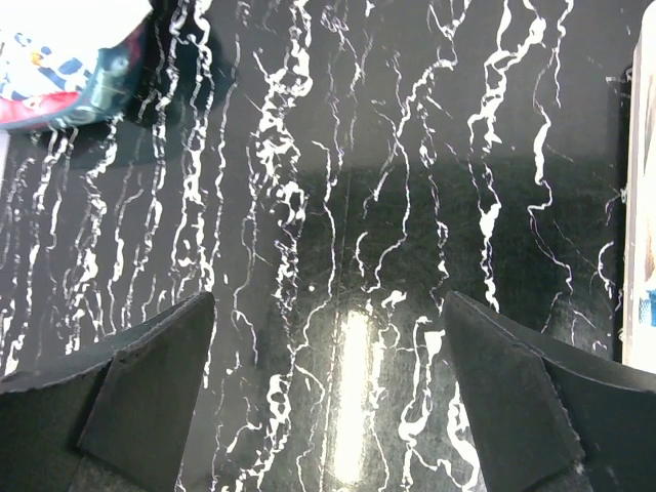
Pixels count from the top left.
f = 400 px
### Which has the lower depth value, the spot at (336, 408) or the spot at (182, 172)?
spot at (336, 408)

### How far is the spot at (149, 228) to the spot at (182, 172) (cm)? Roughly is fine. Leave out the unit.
8

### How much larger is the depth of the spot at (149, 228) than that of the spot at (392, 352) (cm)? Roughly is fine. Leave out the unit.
14

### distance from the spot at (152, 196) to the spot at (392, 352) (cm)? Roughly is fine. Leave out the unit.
34

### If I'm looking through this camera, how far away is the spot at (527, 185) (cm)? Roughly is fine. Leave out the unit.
32

